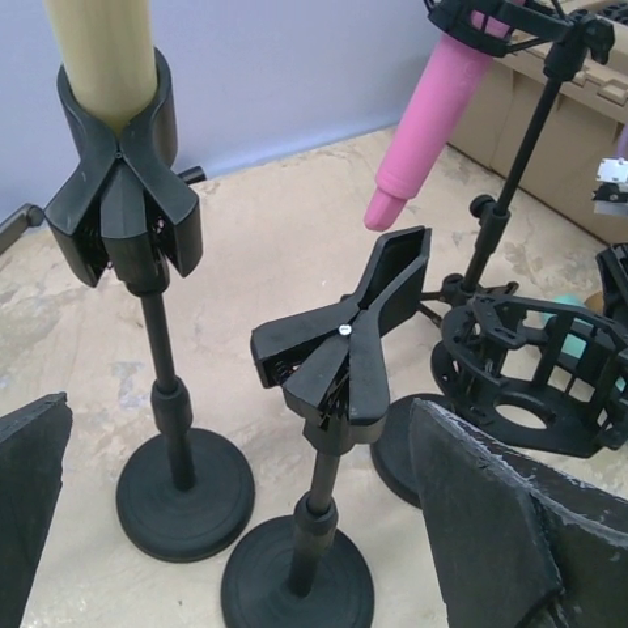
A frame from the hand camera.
**Question:** Which half, bottom or top, does the pink microphone occupy after the frame is given a three-quarter turn anticlockwise?
**Answer:** Bottom

**Question:** Discarding the one that sits lower in the picture, which of the black clip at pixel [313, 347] or the pink microphone is kept?
**Answer:** The pink microphone

**Question:** Asked to hand over the right-hand one of the two as seen in the picture, which would you give, the black clip or the pink microphone?
**Answer:** The pink microphone

**Question:** Suppose a cable pulls the pink microphone and the black clip toward the lens at the same speed. Does the pink microphone arrive first?
**Answer:** No

**Question:** Would the part of the clip stand at pixel [124, 206] survive a crop that discards the left half of the image?
**Answer:** No

**Question:** If a depth cutoff kept only the closer of the pink microphone and the black clip, would the pink microphone be cut out?
**Answer:** Yes

